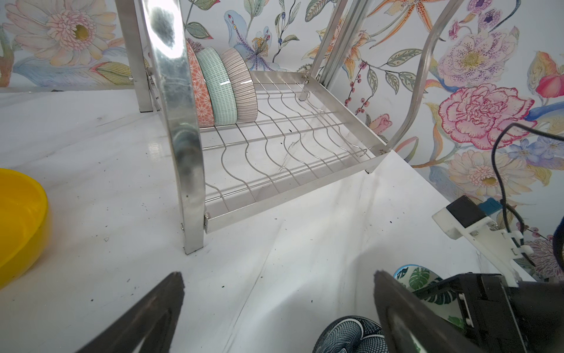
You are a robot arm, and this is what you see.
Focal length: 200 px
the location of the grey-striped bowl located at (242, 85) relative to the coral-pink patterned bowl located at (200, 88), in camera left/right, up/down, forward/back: 0.05 m right, 0.02 m up and 0.04 m forward
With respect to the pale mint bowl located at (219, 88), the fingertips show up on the right side of the frame.
